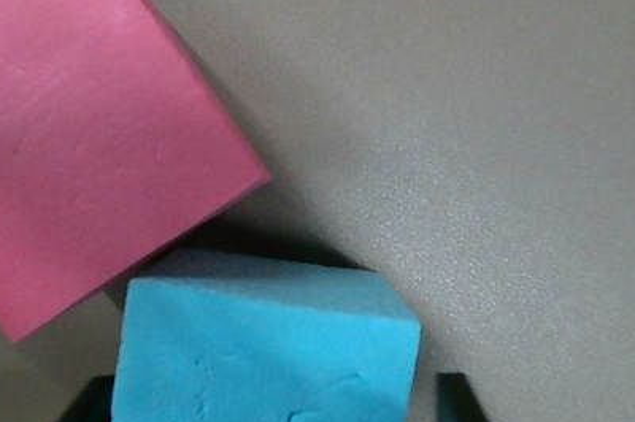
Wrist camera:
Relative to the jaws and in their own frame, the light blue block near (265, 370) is 0.0 centimeters left, 2.5 centimeters up and 4.2 centimeters back.
